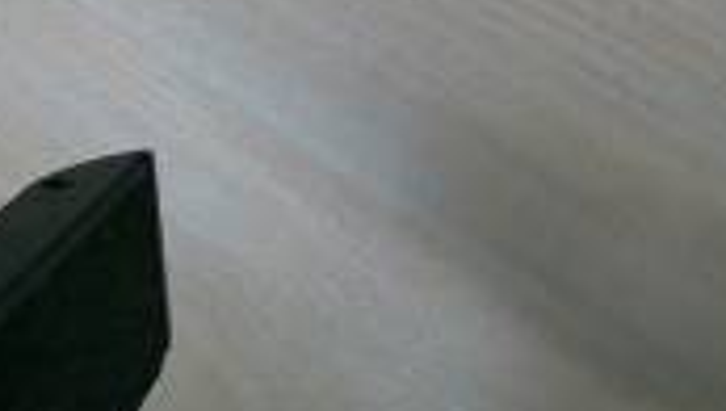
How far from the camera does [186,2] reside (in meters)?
0.144

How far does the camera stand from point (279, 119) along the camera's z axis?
0.461 ft

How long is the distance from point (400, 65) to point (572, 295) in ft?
0.136

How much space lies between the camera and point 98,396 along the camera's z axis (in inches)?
3.36

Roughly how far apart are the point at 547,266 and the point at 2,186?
0.300ft

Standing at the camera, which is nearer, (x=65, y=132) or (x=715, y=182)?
(x=715, y=182)

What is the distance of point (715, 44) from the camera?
0.117 metres

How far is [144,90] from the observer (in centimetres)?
14.8

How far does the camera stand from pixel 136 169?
9.2 cm

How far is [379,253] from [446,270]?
0.035ft

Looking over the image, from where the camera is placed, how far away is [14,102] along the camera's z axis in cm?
15.7

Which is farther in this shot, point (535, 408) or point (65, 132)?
point (65, 132)

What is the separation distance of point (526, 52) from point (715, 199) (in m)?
0.033

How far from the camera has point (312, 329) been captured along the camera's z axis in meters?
0.142

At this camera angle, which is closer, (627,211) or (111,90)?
(627,211)

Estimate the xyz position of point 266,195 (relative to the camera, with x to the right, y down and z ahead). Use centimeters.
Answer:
(-1.4, -0.2, 14.2)

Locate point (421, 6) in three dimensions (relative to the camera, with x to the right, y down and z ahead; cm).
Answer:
(0.9, -2.9, 13.1)

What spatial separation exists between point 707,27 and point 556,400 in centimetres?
5.6

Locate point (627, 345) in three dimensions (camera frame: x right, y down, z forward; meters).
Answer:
(0.037, 0.019, 0.125)

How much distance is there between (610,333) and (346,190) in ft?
0.143

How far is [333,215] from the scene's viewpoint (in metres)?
0.139
